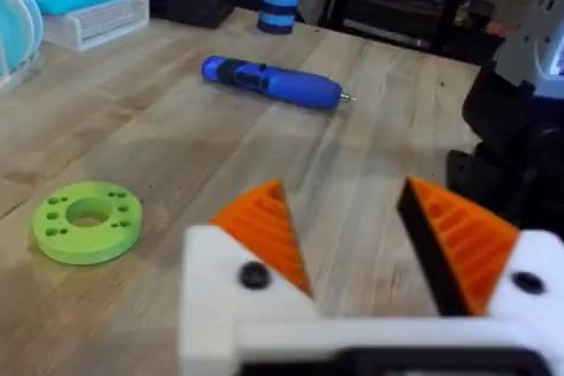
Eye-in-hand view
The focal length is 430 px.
Question: how far away is the lime-green disc from the camera in this shot
(Unit: cm) A rough figure will do. Answer in JSON.
Answer: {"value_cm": 39}

Question: How far is the screwdriver from me, looking through this camera? (Unit: cm) A rough figure will do. Answer in JSON.
Answer: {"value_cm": 60}

Question: Tell me how wide the lime-green disc is. (Unit: cm) A rough figure will do. Answer in JSON.
Answer: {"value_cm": 9}

Question: teleop here, will the screwdriver fit between the pads at 2.6 centimeters open? Answer in JSON.
Answer: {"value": false}

Question: What size is the screwdriver along its longest edge? (Unit: cm) A rough figure will do. Answer in JSON.
Answer: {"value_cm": 24}

Question: I'd like the distance from the camera to the small black screw at (253, 271). (Unit: cm) A rough figure will do. Answer in JSON.
Answer: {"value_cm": 11}

